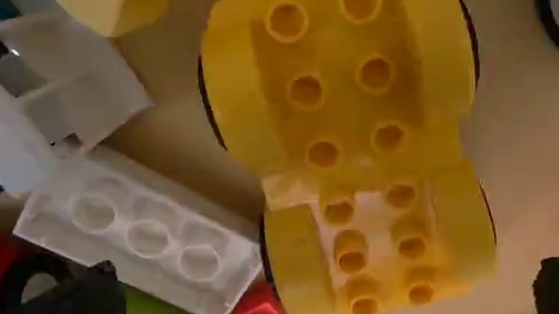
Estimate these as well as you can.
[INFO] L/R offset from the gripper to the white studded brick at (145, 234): 2.1 in left
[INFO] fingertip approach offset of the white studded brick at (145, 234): 1.0 in
